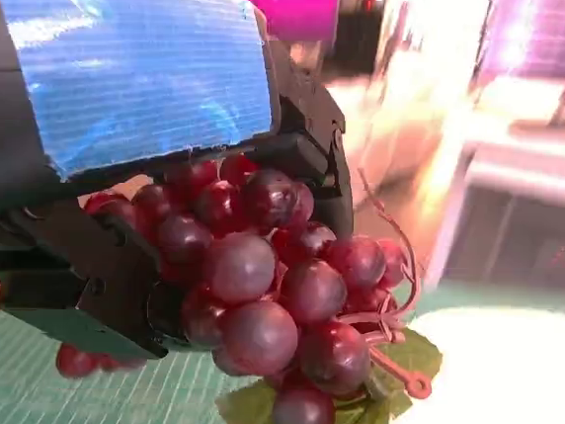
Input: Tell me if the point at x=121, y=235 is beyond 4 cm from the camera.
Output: Yep
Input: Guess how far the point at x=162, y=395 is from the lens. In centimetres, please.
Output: Roughly 25.3 cm from the viewpoint.
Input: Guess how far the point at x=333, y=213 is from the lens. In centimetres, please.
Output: 14.4 cm from the camera.
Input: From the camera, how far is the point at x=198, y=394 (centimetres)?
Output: Somewhere near 25.6 cm.
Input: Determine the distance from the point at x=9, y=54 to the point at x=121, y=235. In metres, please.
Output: ~0.047 m
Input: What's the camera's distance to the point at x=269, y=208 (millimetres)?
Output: Around 116 mm.
